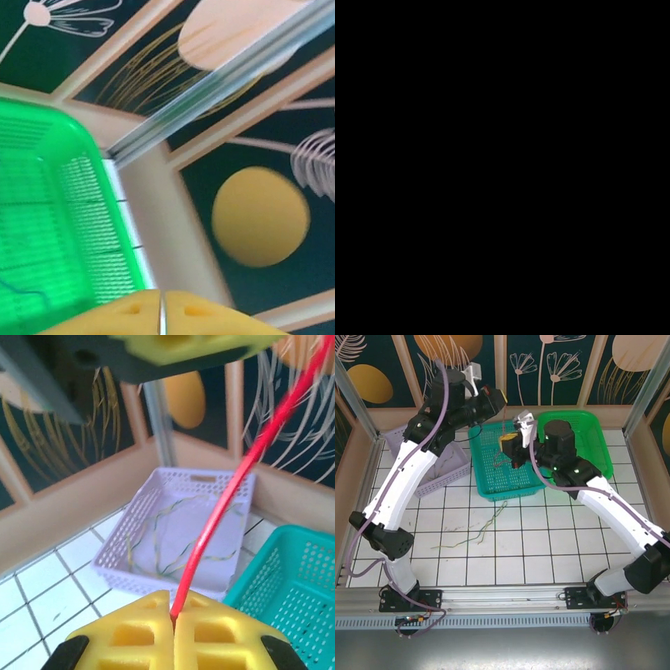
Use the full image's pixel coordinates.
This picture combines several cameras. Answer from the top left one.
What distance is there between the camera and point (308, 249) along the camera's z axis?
0.678 meters

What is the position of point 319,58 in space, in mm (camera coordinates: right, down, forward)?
(255, -184, 677)

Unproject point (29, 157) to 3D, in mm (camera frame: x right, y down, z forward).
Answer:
(-236, -17, 681)

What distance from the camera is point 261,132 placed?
73.6cm

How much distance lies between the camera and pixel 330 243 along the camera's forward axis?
0.657 metres

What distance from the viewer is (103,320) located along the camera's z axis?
75mm

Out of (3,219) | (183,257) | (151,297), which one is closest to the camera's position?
(151,297)

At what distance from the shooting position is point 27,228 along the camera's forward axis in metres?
0.615

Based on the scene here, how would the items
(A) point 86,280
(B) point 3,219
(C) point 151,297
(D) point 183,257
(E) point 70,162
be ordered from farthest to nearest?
(D) point 183,257, (E) point 70,162, (A) point 86,280, (B) point 3,219, (C) point 151,297

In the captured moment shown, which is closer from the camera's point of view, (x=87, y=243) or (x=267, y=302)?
(x=87, y=243)

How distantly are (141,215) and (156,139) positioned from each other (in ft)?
0.556

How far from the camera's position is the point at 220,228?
0.776 m

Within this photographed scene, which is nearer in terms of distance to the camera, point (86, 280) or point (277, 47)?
point (86, 280)

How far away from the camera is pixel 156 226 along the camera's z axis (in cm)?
85.7

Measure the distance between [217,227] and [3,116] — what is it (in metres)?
0.435

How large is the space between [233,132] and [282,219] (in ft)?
0.609

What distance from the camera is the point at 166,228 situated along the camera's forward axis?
0.844 metres

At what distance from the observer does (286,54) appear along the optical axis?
2.318ft

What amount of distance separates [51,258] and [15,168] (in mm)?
157

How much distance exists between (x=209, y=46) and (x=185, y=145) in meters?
0.227

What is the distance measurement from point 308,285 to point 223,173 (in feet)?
0.811

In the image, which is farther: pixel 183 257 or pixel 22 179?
pixel 183 257

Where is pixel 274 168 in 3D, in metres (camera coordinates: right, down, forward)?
(0.190, 0.003, 0.719)
